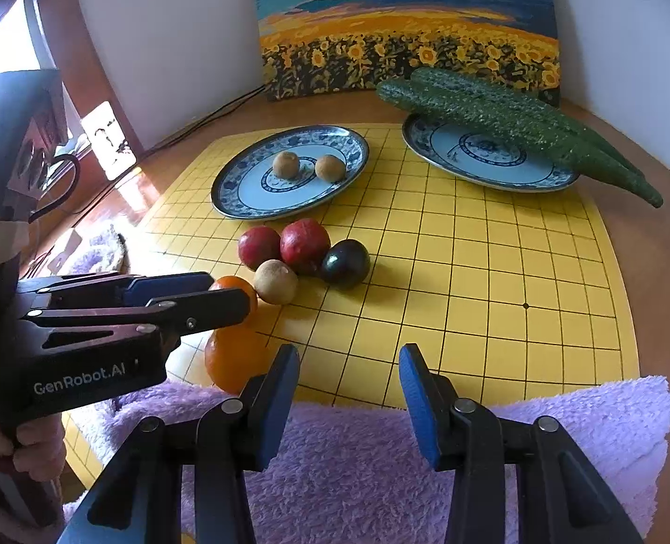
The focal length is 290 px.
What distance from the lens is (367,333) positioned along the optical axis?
15.1 centimetres

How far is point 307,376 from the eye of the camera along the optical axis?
143mm

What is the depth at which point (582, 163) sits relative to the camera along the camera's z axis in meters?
0.151

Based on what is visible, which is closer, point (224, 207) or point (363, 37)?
point (224, 207)

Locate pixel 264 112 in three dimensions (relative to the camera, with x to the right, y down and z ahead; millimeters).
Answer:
(-116, -256, 406)

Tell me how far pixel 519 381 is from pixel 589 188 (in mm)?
207

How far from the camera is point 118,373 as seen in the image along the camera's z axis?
0.212ft

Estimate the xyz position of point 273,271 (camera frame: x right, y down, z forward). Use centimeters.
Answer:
(-3.4, 0.0, 15.8)

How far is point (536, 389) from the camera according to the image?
0.362ft

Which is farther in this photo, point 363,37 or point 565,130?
point 363,37

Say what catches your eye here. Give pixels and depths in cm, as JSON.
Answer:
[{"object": "sunflower painting", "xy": [407, 33], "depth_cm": 31.2}, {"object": "purple towel", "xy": [350, 455], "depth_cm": 9.9}]

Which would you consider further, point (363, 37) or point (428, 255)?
point (363, 37)

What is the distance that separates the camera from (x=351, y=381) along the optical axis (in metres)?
0.137

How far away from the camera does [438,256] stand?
0.171 metres

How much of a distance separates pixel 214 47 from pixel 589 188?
63.0cm

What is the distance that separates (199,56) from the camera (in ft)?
1.306

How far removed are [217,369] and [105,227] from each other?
28.0cm

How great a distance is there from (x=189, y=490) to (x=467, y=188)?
0.264m
